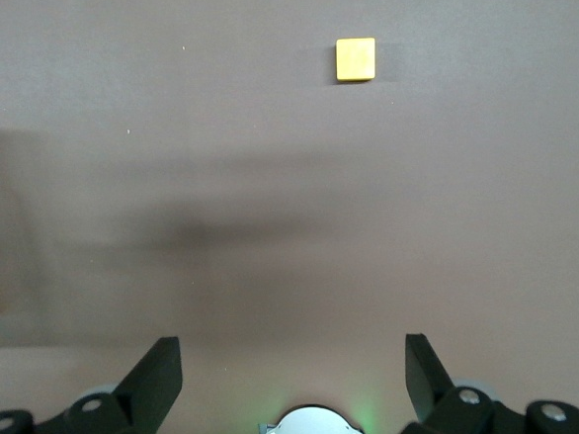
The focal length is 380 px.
Query: How far are you from the block at (357,60)? Measure from the fingertips. Answer in a sentence.
Result: The block at (357,60) is 0.416 m away.
